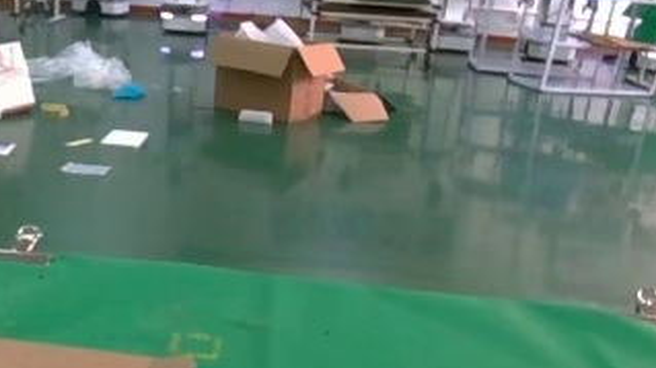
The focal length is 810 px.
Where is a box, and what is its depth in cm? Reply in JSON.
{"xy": [280, 81], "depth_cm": 395.4}
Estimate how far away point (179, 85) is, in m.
4.61
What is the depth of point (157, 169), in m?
3.38
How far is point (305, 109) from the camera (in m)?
4.13
